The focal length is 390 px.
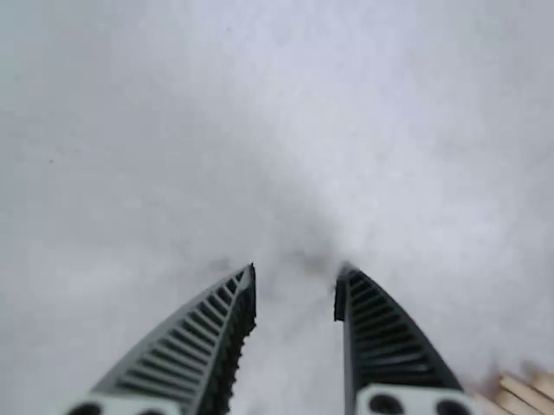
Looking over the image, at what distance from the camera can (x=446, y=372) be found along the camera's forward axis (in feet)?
0.266

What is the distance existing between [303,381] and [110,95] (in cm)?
10.8

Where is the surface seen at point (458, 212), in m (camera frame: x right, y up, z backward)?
(0.058, -0.003, -0.122)

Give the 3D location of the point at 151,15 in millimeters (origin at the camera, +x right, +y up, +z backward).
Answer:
(-31, 50, -105)

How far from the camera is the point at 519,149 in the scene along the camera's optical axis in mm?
117

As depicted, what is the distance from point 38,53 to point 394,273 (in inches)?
4.79

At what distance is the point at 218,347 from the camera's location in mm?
92

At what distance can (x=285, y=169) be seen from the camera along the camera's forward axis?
11.6 cm

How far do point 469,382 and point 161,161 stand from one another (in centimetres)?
12.6

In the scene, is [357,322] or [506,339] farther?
[506,339]

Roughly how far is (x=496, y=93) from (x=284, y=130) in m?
0.062

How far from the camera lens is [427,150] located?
117mm

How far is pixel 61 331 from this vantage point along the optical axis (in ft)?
0.419

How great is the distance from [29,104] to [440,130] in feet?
0.383

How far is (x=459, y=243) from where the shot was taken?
124 mm

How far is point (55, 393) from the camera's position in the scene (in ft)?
0.432

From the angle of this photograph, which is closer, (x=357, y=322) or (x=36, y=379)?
(x=357, y=322)

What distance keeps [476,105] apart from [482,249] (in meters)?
0.045

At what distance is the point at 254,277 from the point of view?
0.400ft

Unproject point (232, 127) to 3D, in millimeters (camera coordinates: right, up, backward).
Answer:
(-10, 22, -113)
